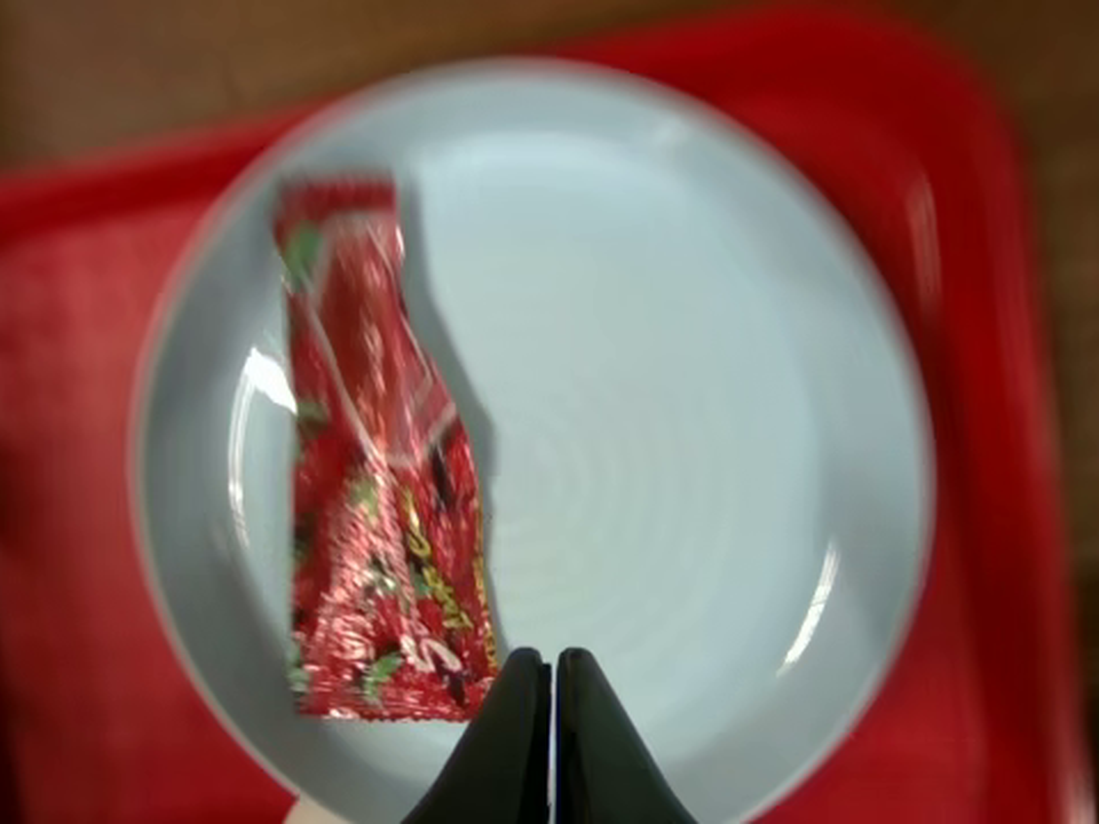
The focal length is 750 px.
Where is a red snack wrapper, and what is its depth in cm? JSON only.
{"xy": [390, 614], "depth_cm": 18.6}
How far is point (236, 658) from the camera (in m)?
0.192
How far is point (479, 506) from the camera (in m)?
0.185
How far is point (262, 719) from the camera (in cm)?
18.8
